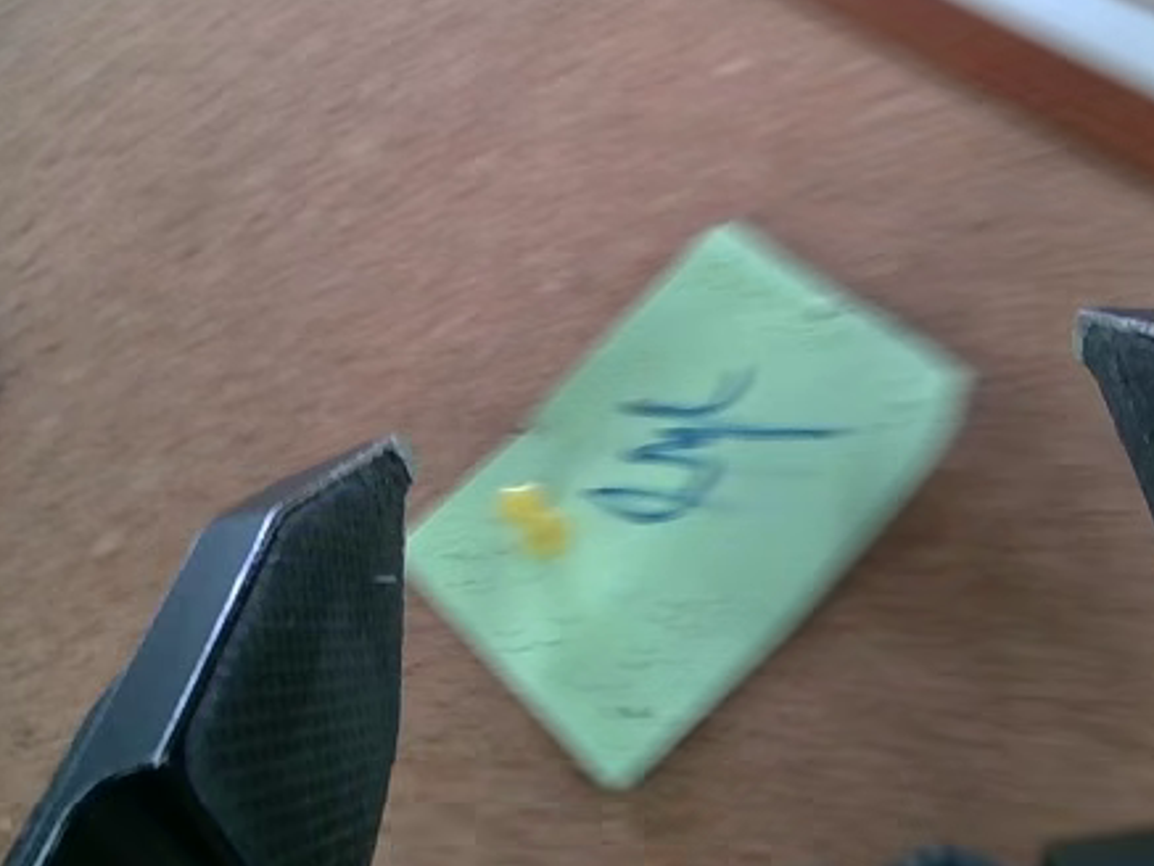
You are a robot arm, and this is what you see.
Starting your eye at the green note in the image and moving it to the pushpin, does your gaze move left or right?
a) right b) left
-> b) left
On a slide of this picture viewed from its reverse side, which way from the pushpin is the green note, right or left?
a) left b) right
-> a) left
